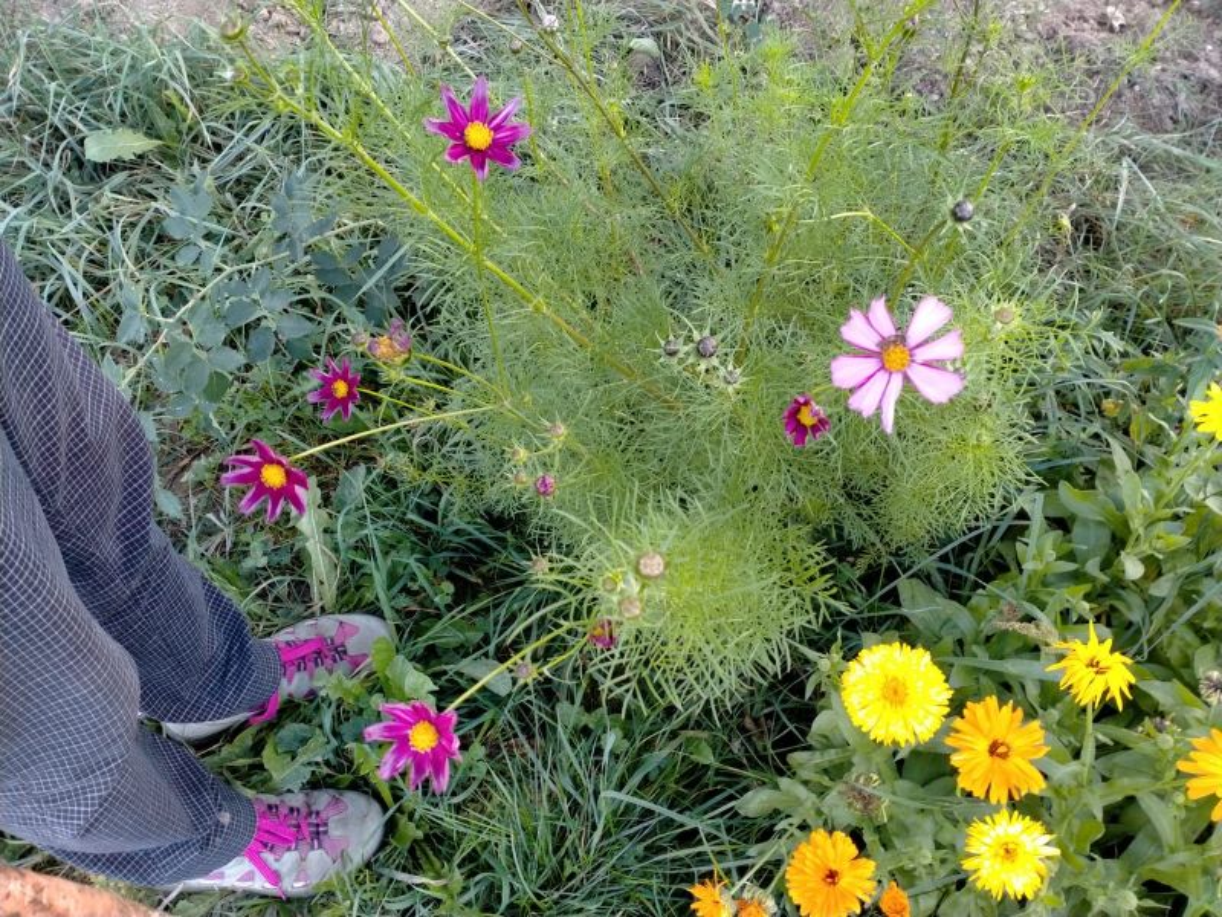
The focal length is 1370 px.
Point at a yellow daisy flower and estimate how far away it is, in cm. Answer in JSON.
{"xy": [895, 694], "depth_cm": 90.8}
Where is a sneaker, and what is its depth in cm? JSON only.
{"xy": [303, 667], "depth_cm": 124.1}
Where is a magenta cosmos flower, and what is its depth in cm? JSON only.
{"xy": [897, 358], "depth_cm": 86.5}
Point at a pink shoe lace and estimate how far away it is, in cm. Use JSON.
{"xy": [309, 662], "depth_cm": 124.4}
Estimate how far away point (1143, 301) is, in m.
1.320
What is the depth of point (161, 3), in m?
1.610
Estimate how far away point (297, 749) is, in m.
1.235
